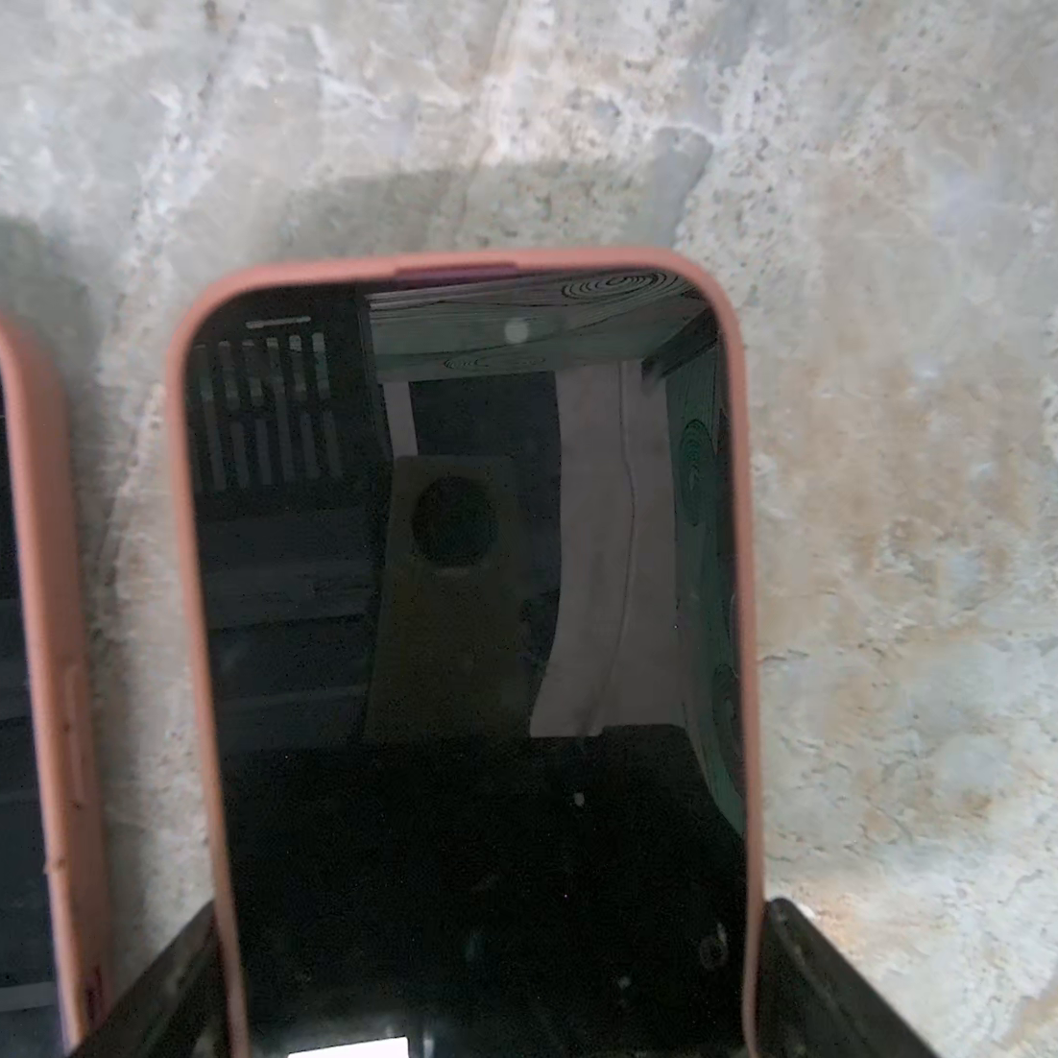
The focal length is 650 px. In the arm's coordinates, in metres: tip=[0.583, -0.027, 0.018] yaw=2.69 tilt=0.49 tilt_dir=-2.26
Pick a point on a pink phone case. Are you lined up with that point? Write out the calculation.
Pink phone case: pixel (31, 386)
Spot straight below the gripper: (482, 912)
Offset right in the picture ~ -0.060 m
Offset up in the picture ~ 0.072 m
Picture right, in the arm's axes = (cos(yaw), sin(yaw)) = (cos(2.69), sin(2.69)) = (-0.900, 0.436)
Picture up, in the arm's axes = (-sin(yaw), cos(yaw)) = (-0.436, -0.900)
Move = offset right * picture right + offset up * picture up = -0.060 * (-0.900, 0.436) + 0.072 * (-0.436, -0.900) = (0.023, -0.091) m
Target = tip + move = (0.583, -0.027) + (0.023, -0.091) = (0.606, -0.118) m
Distance to move = sqrt(0.023**2 + (-0.091)**2) = 0.094 m
Lined up (within 0.02 m)? 0.094 >= 0.02, so no
